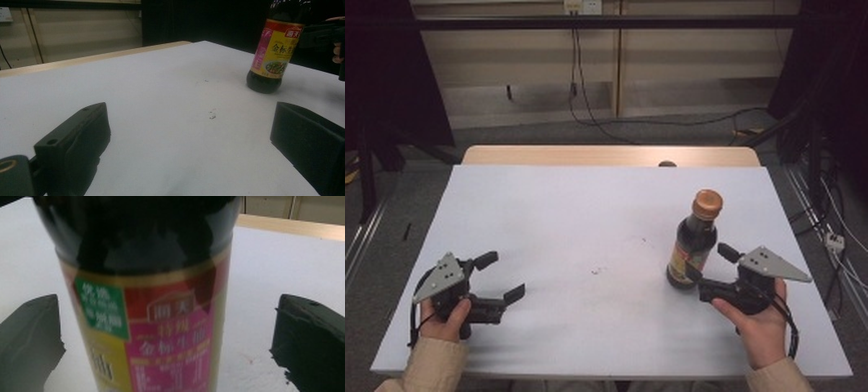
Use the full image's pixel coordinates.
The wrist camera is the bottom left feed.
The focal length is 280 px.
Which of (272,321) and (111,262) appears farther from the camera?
(272,321)

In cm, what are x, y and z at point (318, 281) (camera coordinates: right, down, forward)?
(14.6, -1.3, 29.9)

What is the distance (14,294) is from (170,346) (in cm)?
27.2

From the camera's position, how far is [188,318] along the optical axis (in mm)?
89

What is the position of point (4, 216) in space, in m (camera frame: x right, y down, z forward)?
(-0.334, -0.156, 0.521)

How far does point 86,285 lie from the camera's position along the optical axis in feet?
0.267

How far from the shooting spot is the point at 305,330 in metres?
0.088

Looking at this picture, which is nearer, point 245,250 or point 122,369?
point 122,369

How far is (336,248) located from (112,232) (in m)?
0.354

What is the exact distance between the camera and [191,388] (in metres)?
0.110

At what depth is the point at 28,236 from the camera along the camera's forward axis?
1.410ft

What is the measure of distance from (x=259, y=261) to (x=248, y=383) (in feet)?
0.573

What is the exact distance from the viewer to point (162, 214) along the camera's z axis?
70mm

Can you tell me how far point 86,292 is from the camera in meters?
0.083

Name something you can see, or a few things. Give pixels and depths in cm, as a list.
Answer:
- bottle (152, 266): 7.4 cm

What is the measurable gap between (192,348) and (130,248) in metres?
0.044

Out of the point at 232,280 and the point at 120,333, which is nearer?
the point at 120,333

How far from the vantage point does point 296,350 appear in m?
0.092
